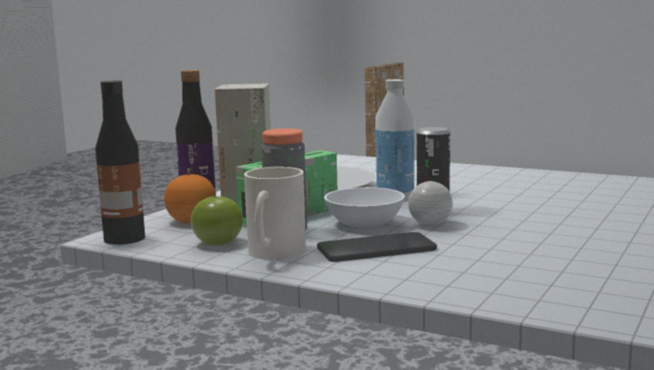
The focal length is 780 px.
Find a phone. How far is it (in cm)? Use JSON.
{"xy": [375, 247], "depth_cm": 104.9}
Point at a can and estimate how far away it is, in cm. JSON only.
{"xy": [433, 156], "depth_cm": 121.1}
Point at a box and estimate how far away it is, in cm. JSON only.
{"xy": [240, 129], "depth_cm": 123.8}
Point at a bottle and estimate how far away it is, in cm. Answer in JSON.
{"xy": [395, 141], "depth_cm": 130.6}
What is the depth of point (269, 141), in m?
1.11
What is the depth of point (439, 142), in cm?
120.7
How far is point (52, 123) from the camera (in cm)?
624.1
